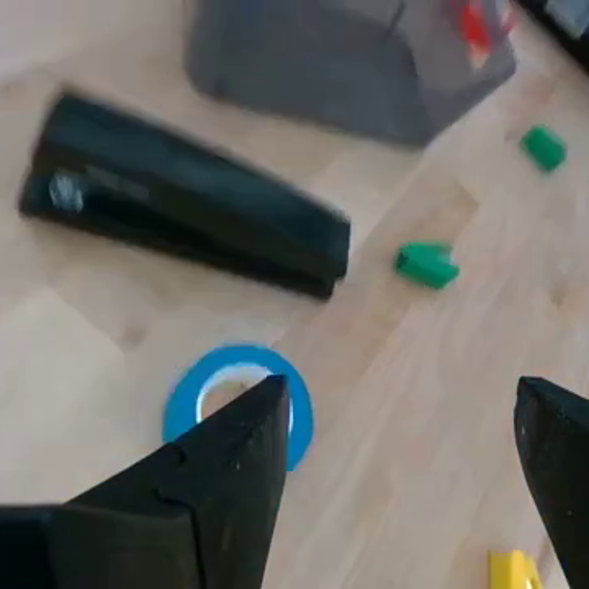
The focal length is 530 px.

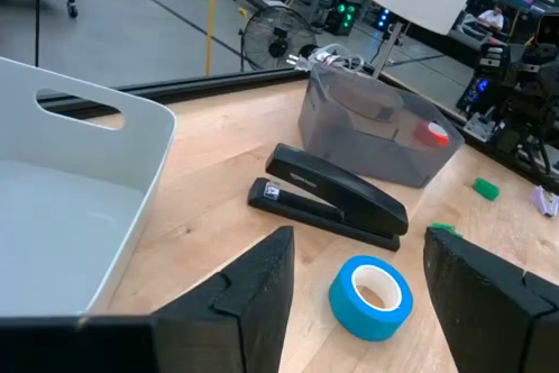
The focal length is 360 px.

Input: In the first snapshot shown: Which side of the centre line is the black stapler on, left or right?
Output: left
